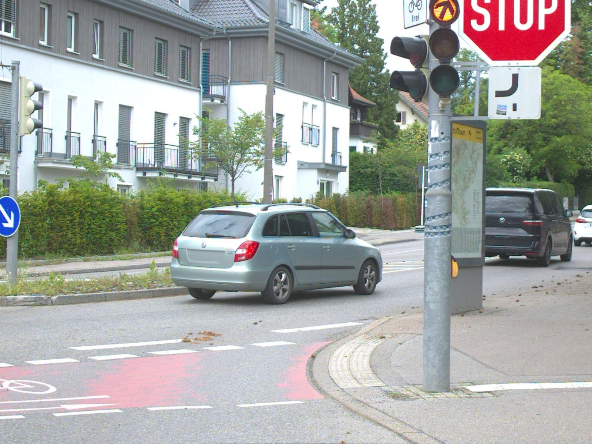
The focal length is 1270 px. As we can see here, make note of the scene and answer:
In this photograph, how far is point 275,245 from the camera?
1850cm

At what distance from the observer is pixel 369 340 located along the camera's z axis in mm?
14272

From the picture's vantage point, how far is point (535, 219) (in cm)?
2961

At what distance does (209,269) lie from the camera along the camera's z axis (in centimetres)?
1813

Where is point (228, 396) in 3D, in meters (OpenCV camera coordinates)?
(-0.54, 1.38, 10.16)

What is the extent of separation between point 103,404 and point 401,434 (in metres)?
2.43

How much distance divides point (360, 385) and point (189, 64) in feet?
144

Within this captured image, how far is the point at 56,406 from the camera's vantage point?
9.43 m

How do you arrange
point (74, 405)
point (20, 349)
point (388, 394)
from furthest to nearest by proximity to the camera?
point (20, 349) > point (388, 394) > point (74, 405)

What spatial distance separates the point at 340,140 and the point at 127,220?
33.3m

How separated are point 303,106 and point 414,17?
53097 mm

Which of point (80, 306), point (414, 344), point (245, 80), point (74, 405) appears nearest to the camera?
point (74, 405)

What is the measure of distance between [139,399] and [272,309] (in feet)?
27.2

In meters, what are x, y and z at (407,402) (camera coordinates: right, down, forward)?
(0.86, 1.40, 9.88)

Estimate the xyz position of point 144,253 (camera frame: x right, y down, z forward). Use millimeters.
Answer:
(-4344, 892, 36255)

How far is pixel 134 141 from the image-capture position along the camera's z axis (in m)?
49.4

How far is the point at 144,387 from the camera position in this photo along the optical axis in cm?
1054

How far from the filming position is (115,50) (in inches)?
1892

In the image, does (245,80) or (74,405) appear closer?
(74,405)

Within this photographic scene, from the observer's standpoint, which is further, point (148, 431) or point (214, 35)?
point (214, 35)

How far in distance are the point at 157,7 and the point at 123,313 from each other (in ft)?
112

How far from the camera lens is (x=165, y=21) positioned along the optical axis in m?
51.5

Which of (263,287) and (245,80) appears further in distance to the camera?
(245,80)
